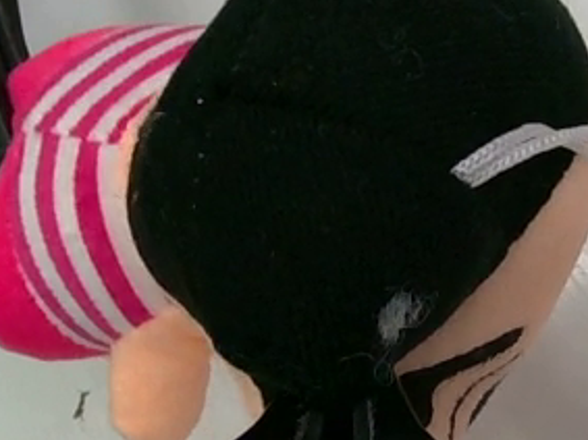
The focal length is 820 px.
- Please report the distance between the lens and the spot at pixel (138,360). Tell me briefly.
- Around 0.188 m.
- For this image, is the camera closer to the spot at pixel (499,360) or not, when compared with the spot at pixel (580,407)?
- yep
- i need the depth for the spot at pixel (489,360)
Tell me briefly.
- The camera is 0.137 m from the spot at pixel (489,360).
